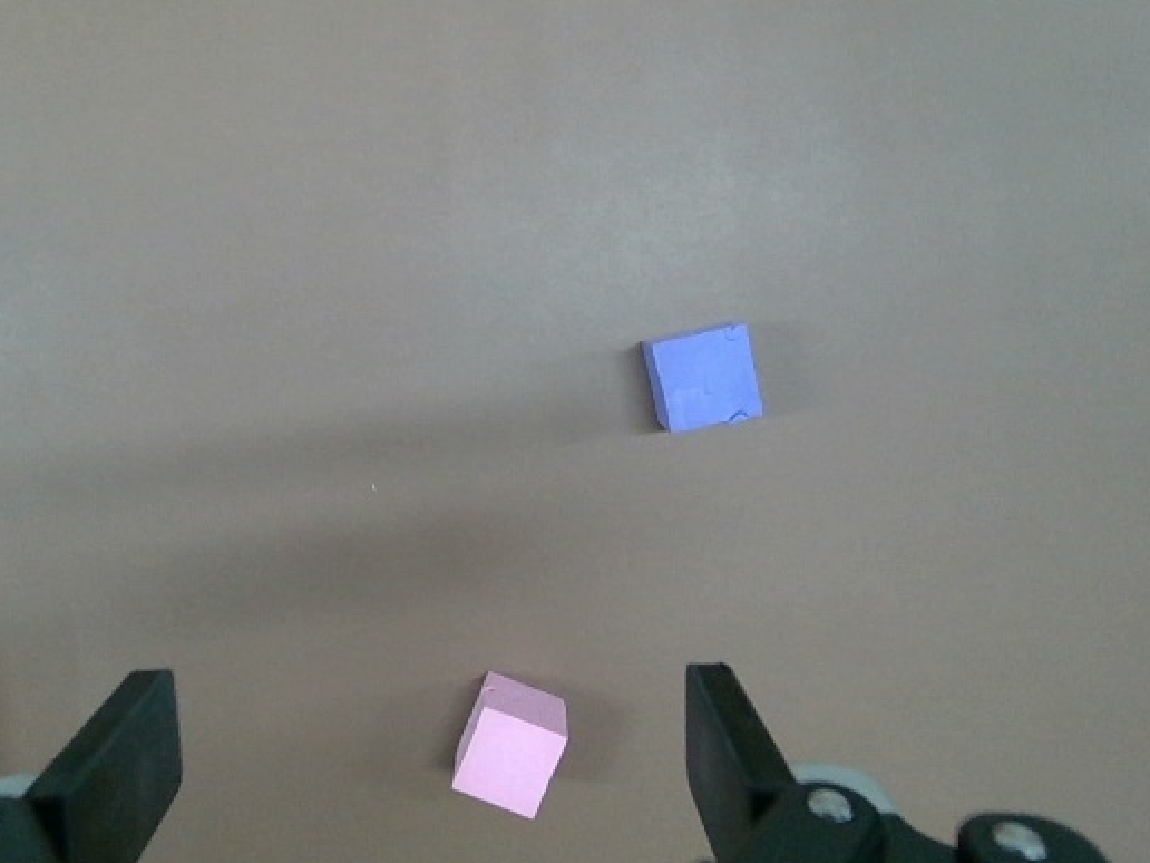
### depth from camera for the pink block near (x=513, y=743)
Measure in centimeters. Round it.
I'd estimate 56 cm.

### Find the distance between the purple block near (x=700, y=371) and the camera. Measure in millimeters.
Depth: 546 mm.

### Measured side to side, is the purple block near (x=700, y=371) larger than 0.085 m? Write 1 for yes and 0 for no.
0

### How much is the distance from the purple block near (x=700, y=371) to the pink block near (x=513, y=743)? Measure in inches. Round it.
That's roughly 11 in.

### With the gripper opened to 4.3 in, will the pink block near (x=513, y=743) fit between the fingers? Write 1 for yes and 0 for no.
1

